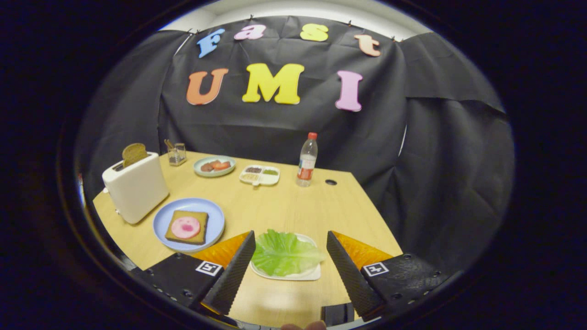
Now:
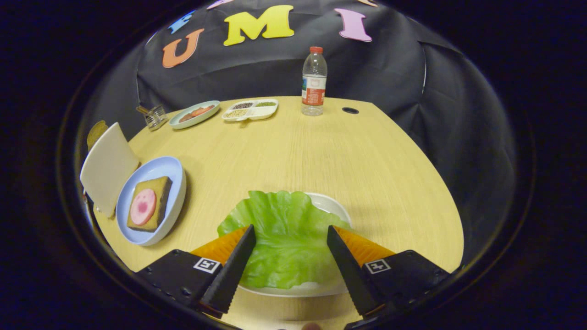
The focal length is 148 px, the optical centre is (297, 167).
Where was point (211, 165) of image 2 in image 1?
[236, 213]
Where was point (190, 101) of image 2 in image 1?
[206, 148]
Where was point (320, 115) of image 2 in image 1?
[308, 186]
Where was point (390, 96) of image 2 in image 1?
[368, 163]
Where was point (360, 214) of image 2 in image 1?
[324, 247]
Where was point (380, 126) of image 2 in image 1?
[350, 194]
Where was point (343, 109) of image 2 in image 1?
[325, 181]
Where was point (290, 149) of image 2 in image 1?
[287, 210]
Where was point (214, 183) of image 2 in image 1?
[240, 224]
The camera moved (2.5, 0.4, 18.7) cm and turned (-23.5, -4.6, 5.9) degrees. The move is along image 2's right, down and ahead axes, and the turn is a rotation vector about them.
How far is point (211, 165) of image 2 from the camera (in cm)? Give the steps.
In image 1: (236, 213)
Lens distortion: too large to triangulate
Depth by eye ~ 24.9 cm
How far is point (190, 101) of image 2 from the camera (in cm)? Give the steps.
In image 1: (206, 148)
Lens distortion: too large to triangulate
Depth by eye ~ 61.3 cm
